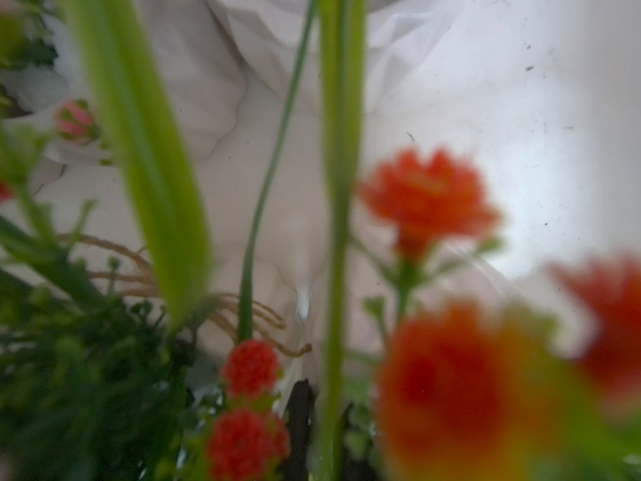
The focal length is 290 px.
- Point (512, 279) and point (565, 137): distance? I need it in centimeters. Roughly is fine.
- 7 cm
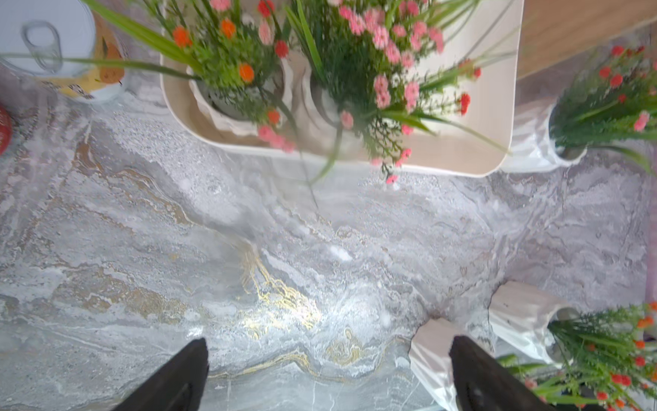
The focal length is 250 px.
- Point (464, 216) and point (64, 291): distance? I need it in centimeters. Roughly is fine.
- 49 cm
